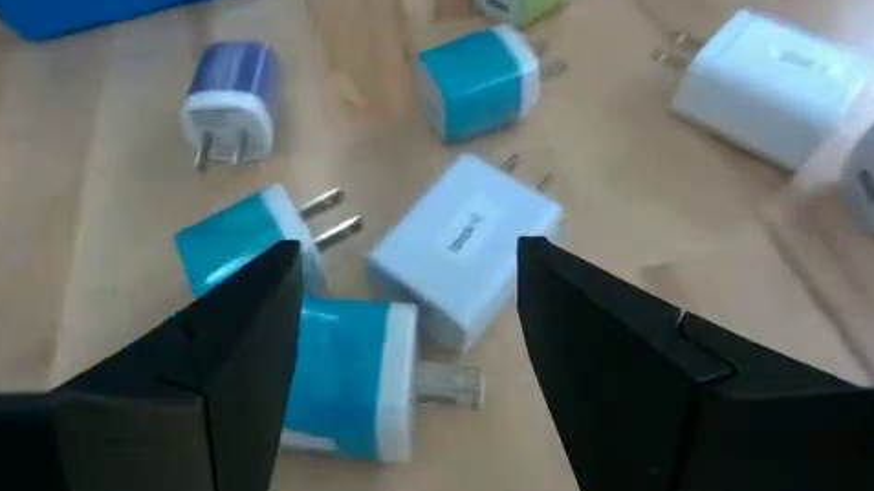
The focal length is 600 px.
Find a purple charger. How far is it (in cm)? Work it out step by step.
Position in the image: (231, 98)
Edges: (231, 41), (231, 163)
Apparent size = 163 - 41 = 122 px
Real size ~ 4.4 cm
Depth = focal length * real size / apparent size = 600 * 4.4 / 122 = 21.6 cm
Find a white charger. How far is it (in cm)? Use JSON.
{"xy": [464, 251], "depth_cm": 16.2}
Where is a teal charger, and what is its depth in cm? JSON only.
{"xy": [354, 376], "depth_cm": 13.9}
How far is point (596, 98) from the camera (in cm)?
22.4
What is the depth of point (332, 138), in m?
0.223
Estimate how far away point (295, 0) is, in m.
0.278
